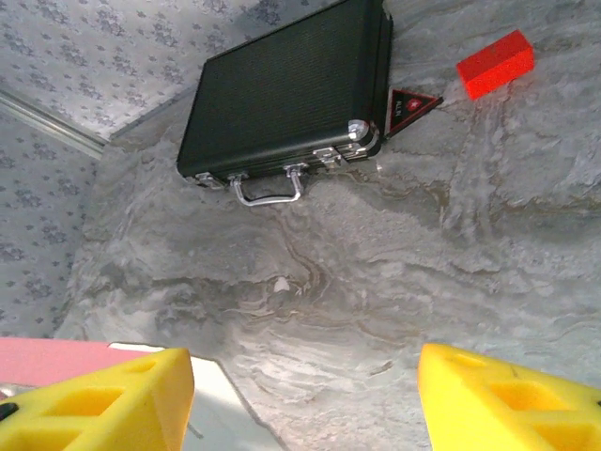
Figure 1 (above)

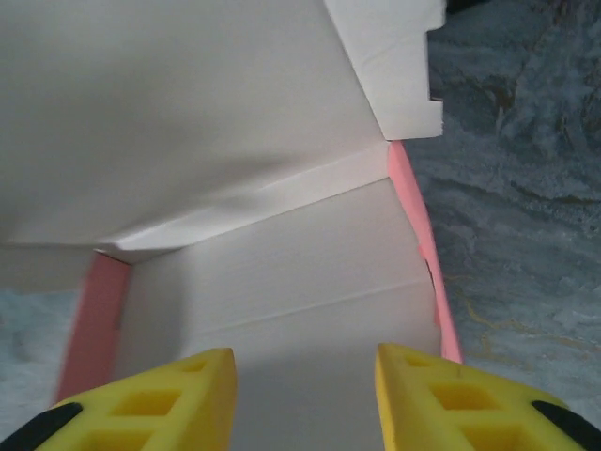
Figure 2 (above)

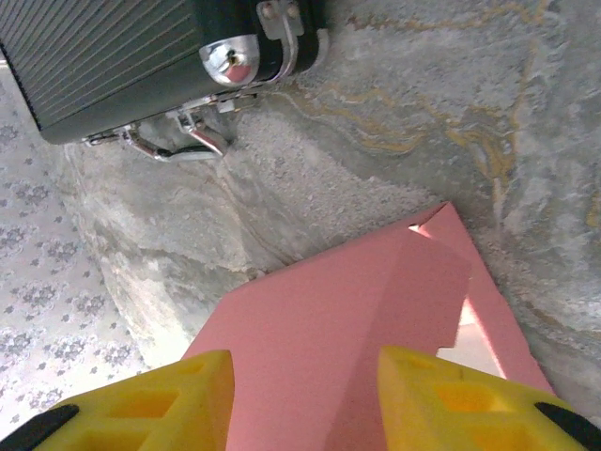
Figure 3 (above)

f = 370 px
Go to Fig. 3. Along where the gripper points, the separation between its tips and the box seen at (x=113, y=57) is 131 millimeters.
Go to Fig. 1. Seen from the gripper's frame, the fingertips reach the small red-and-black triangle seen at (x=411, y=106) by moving 122 millimeters to the right, 19 millimeters up and 351 millimeters forward.
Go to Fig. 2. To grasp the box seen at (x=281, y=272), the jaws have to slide left.
